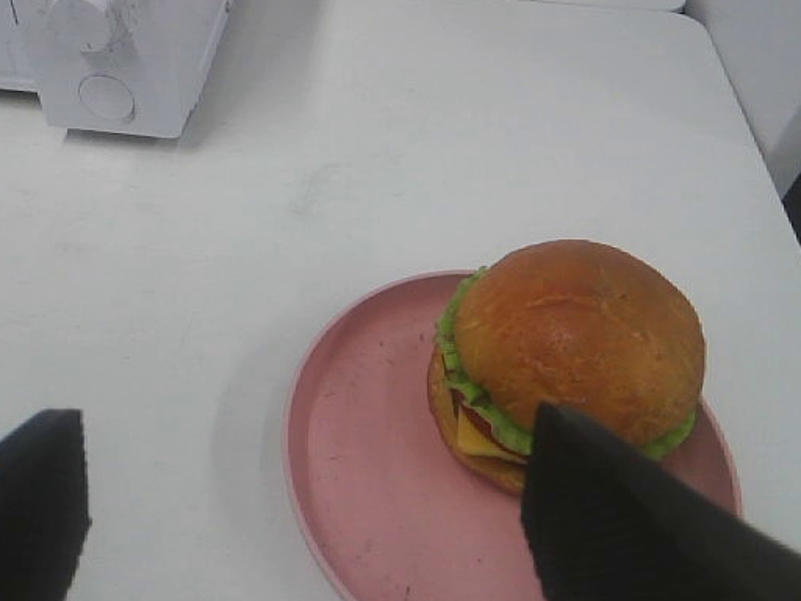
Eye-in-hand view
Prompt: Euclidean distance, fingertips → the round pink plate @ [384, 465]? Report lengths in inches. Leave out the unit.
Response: 10.8

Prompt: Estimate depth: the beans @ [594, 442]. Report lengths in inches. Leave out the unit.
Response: Not in the image

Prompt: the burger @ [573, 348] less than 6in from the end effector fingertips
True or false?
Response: False

